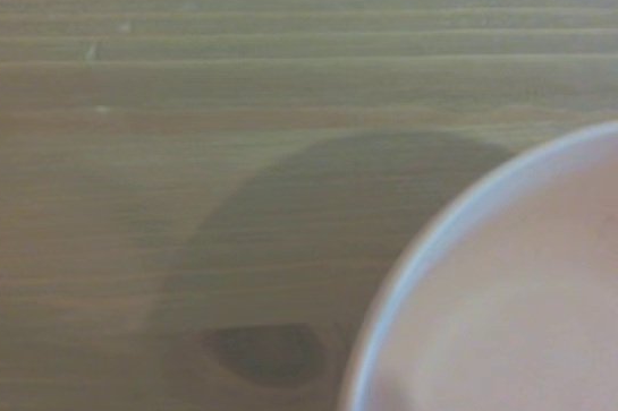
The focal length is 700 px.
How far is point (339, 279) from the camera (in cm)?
18.1
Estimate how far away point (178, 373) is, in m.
0.172
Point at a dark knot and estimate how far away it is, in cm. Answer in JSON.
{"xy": [267, 352], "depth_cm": 17.5}
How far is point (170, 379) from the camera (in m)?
0.171
